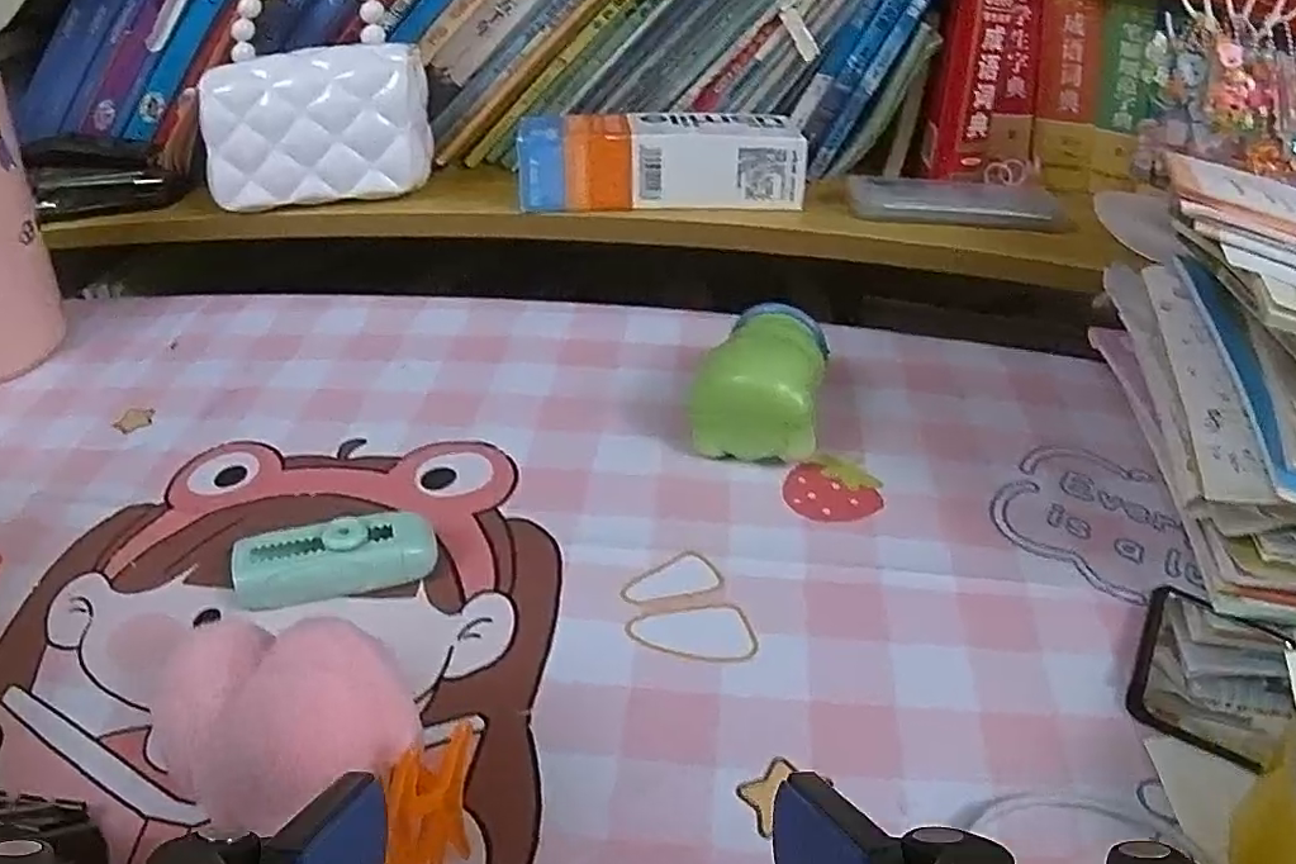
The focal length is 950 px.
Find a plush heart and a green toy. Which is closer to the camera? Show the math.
Plush heart: pixel (292, 718), depth ≈ 19.7 cm
Green toy: pixel (754, 395), depth ≈ 33.5 cm
Depths: 19.7 < 33.5
Closer: plush heart
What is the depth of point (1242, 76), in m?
0.331
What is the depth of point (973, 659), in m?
0.274
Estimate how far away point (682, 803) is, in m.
0.240
